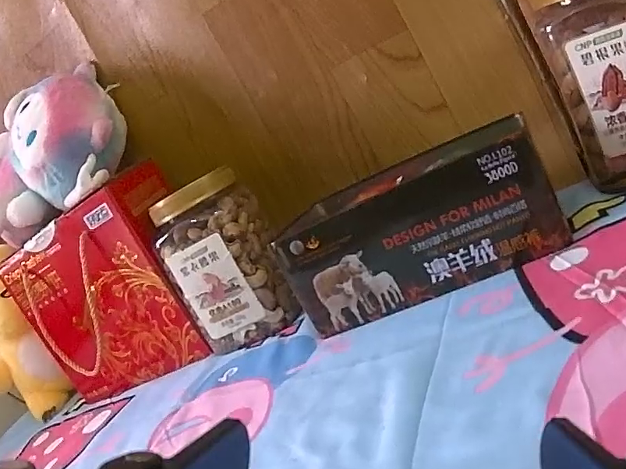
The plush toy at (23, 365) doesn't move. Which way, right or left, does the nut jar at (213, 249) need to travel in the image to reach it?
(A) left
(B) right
A
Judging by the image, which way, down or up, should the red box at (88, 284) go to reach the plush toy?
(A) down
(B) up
A
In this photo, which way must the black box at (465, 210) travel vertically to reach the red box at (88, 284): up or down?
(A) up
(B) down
B
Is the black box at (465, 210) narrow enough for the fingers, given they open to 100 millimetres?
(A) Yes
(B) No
B
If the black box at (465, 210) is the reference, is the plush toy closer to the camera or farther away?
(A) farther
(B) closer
A
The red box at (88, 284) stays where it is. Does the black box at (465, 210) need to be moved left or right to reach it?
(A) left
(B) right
A
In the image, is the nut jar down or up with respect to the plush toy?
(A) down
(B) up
B
